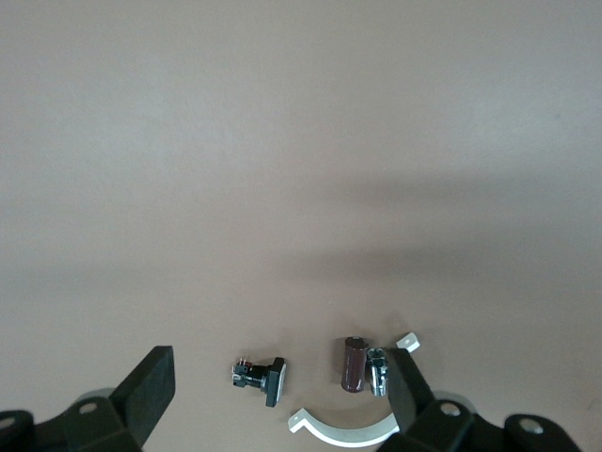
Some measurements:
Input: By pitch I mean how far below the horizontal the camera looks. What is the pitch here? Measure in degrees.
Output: 79
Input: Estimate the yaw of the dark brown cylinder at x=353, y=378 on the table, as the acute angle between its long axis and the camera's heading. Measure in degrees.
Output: 7
